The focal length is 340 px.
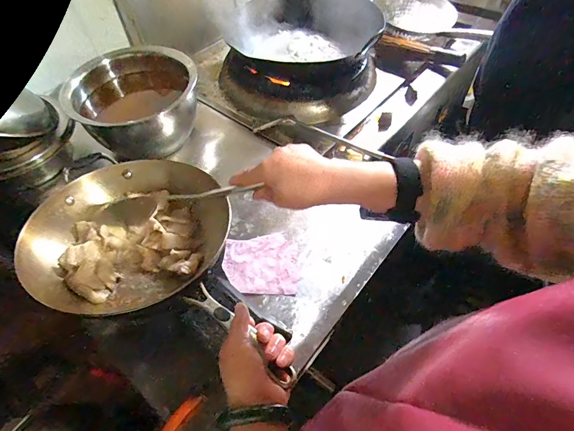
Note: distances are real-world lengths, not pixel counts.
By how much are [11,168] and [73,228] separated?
14.02 inches

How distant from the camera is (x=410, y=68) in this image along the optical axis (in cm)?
117.9

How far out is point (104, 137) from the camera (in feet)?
2.736

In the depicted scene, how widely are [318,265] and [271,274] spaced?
3.93 inches

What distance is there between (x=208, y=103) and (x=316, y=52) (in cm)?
40.5

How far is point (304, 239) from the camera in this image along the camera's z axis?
748mm

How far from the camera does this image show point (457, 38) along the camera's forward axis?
1124mm

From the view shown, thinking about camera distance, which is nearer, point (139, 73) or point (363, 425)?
point (363, 425)

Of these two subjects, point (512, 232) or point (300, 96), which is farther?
point (300, 96)

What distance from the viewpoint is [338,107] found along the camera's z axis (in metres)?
1.035

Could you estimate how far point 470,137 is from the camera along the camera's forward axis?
1053 millimetres

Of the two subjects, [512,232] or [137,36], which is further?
[137,36]

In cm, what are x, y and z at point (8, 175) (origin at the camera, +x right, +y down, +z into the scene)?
(-65.2, -9.5, 80.5)

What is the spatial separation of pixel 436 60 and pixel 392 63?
14.3 centimetres

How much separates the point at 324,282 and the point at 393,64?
0.883m

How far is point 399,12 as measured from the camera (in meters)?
1.296

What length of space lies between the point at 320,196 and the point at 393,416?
22.3cm

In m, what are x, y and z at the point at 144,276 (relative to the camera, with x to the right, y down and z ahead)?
(-0.243, 0.105, 0.589)

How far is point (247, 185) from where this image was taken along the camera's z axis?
0.447 metres

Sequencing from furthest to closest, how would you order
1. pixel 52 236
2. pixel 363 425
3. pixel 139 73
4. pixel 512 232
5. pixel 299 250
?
pixel 139 73 > pixel 299 250 > pixel 52 236 > pixel 512 232 > pixel 363 425

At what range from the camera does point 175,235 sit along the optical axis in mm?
613

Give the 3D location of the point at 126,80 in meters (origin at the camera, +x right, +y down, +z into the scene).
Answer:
(-0.412, -0.346, 0.882)

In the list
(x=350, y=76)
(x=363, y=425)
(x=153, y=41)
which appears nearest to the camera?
(x=363, y=425)
